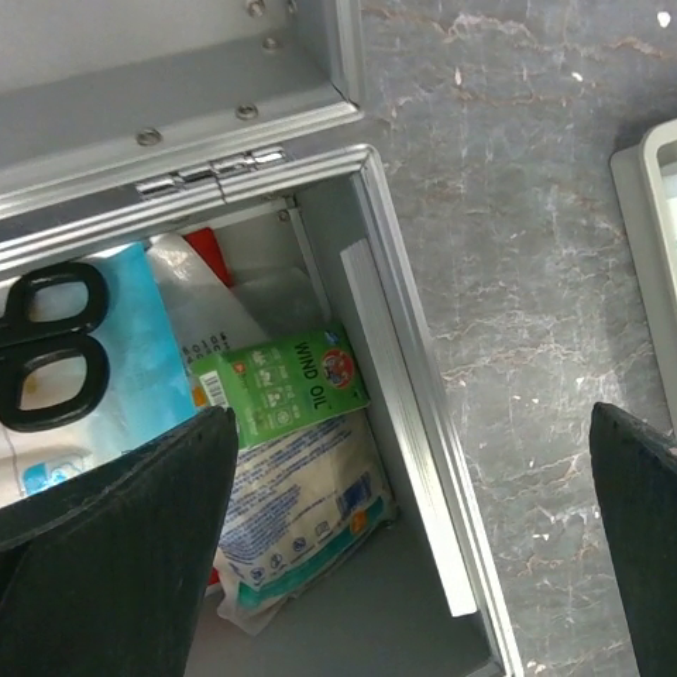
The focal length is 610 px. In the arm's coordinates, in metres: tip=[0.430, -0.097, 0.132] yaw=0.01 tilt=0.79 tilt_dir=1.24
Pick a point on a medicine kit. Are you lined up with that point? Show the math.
Medicine kit: pixel (411, 408)
Spot straight below the gripper: (394, 402)
Offset right in the picture ≈ 0.005 m
Offset up in the picture ≈ -0.001 m
Picture right, in the arm's axes = (cos(yaw), sin(yaw)) = (cos(0.01), sin(0.01)) = (1.000, 0.010)
Picture up, in the arm's axes = (-sin(yaw), cos(yaw)) = (-0.010, 1.000)
Move = offset right · picture right + offset up · picture up = 0.005 · (1.000, 0.010) + (-0.001) · (-0.010, 1.000) = (0.005, -0.001) m
Goal = tip + move = (0.430, -0.097) + (0.005, -0.001) = (0.435, -0.098) m
Distance to move = √(0.005² + (-0.001)²) = 0.005 m
Lined up (within 0.02 m)? 0.005 < 0.02, so yes
